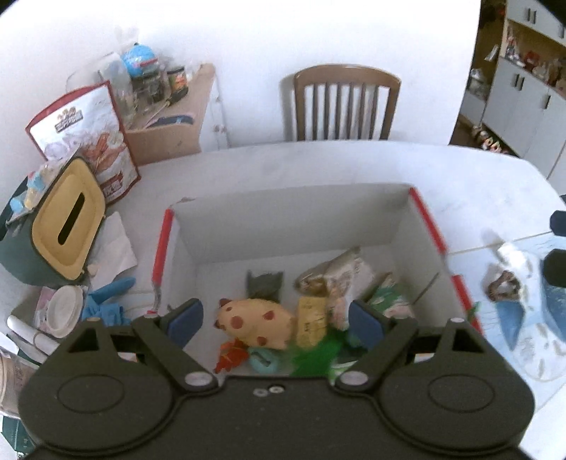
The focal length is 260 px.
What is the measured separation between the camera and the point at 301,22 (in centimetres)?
76.1

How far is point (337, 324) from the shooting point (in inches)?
9.33

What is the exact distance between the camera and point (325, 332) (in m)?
0.248

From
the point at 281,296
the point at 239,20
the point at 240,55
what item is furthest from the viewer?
the point at 240,55

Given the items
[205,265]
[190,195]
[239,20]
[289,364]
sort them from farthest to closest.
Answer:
[239,20]
[190,195]
[205,265]
[289,364]

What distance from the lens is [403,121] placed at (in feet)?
3.800

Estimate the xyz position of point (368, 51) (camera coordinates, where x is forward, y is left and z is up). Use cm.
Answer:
(86.8, -38.6, 81.1)

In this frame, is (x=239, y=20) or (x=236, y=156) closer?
(x=236, y=156)

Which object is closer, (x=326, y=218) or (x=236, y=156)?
(x=326, y=218)

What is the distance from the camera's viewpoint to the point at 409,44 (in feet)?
2.697

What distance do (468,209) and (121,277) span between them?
598 millimetres

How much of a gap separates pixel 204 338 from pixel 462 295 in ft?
0.898

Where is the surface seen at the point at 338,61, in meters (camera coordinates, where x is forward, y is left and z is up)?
(0.907, -0.254, 0.760)

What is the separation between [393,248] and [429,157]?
29.8 centimetres

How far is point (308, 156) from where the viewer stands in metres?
0.490

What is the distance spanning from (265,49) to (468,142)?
2.178m

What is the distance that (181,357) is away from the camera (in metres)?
0.069

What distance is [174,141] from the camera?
1.645 ft

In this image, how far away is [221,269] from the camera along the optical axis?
339 mm

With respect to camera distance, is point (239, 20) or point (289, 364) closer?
point (289, 364)

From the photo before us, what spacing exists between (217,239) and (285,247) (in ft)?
0.285

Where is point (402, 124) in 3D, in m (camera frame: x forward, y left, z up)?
(1.168, -0.644, 0.608)
